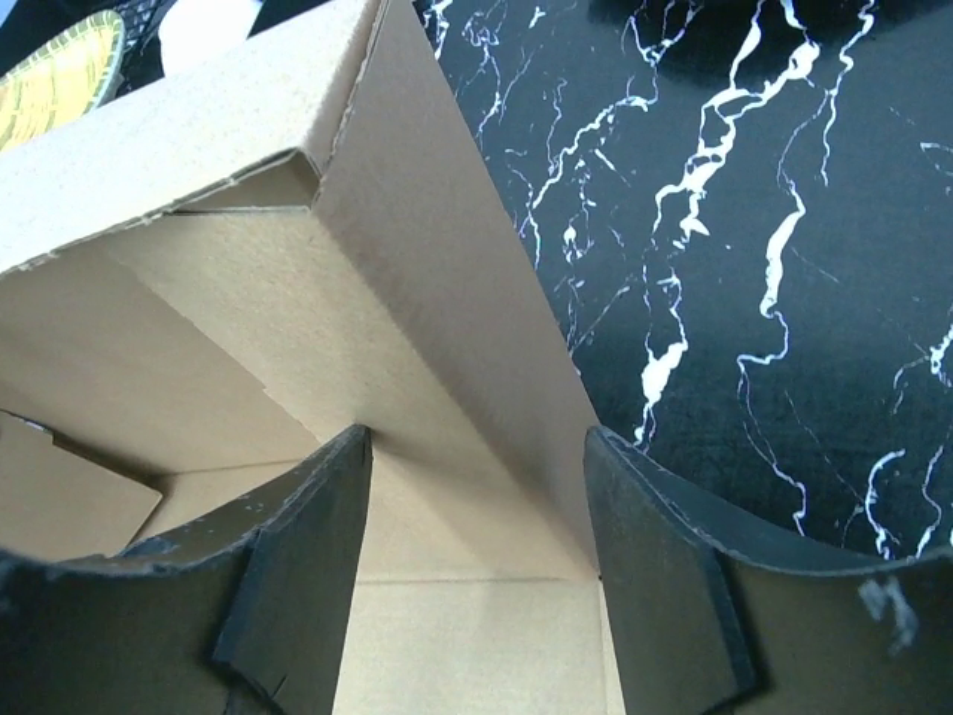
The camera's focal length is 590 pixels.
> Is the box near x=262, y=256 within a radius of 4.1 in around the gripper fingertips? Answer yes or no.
Yes
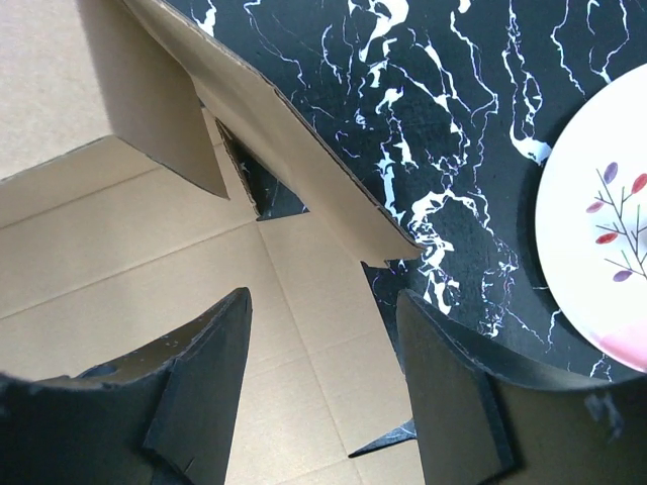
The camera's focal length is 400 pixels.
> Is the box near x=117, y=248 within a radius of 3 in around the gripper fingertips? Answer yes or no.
No
